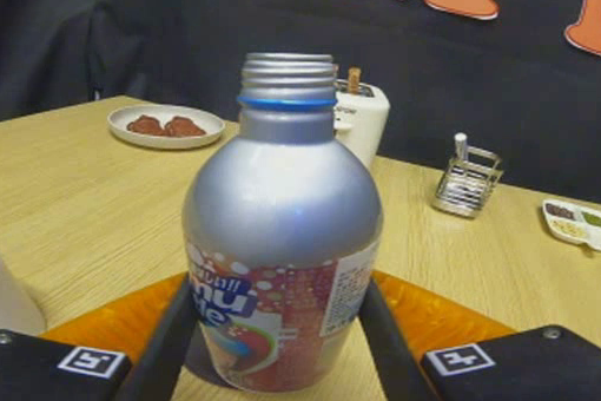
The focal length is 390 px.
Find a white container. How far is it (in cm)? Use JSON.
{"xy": [365, 118], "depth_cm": 50.2}
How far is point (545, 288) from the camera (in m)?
0.330
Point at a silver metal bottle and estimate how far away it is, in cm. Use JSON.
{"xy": [281, 224], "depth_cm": 9.3}
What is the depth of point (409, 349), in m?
0.082
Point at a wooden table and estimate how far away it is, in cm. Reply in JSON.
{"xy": [68, 177], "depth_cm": 43.2}
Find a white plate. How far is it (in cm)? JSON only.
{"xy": [165, 125], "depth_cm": 67.4}
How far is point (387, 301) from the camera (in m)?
0.114
